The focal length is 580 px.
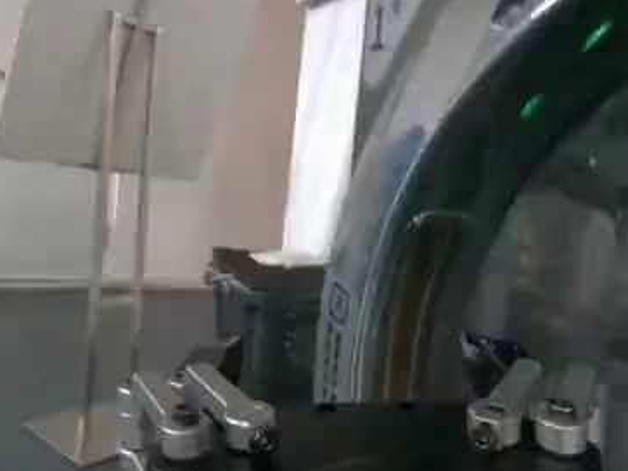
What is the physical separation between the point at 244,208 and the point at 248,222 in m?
0.072

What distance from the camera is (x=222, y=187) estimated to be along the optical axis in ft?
9.185

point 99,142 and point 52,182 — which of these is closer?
point 99,142

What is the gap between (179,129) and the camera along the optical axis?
1433 mm

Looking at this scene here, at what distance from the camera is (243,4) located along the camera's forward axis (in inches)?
56.54

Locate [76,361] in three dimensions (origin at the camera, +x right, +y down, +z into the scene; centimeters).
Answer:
(-70.7, 37.3, 174.1)

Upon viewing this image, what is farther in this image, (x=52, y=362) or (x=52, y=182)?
(x=52, y=182)

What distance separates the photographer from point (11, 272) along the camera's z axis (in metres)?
2.511

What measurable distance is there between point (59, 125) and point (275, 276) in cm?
63.2

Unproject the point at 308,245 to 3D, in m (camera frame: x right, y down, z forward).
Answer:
(-0.014, 0.029, 1.823)

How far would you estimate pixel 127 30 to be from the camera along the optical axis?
125.8 cm

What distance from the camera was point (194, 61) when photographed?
1.398 m

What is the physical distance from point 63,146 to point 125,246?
1381 mm

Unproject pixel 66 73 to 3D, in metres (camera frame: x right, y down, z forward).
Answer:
(-0.518, -0.339, 1.201)

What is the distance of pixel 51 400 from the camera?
1437mm

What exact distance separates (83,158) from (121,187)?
1300 mm

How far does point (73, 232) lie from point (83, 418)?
5.024ft

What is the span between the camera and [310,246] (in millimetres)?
1814

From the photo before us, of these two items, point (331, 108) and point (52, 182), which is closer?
point (331, 108)

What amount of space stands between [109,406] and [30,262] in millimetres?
1405

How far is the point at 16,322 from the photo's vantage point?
207.1 cm
